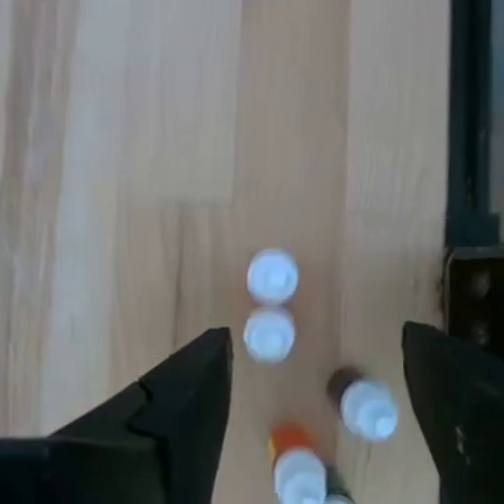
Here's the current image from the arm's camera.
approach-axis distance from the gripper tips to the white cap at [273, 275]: 41 millimeters
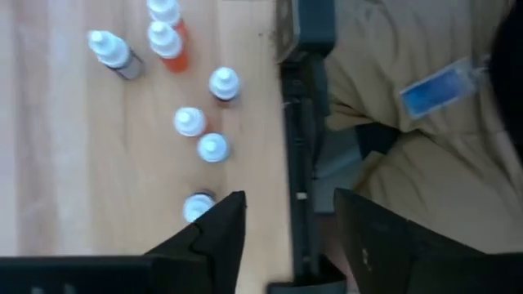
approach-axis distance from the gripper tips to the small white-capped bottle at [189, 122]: 51 millimeters
